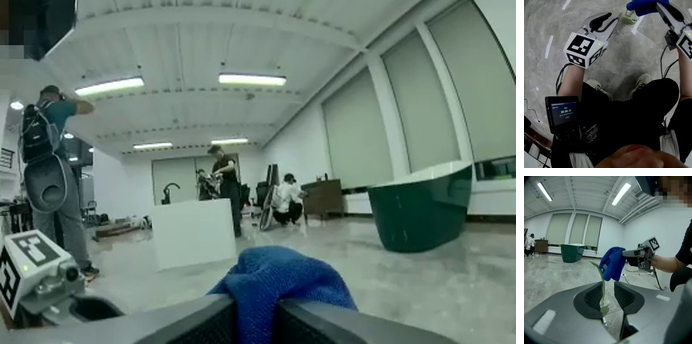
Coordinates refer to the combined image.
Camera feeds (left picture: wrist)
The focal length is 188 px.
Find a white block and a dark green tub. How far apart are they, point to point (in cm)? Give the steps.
White block: at (195, 232), depth ≈ 165.2 cm
Dark green tub: at (426, 207), depth ≈ 102.7 cm
Difference in the image plane ≈ 171.8 cm
Depth difference = 165.2 − 102.7 = 62.5 cm
Distance = √(difference in the image plane² + depth difference²) = √(171.8² + 62.5²) = 182.8 cm
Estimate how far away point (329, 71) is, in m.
3.037
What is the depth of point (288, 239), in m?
2.340
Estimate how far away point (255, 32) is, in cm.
216.0
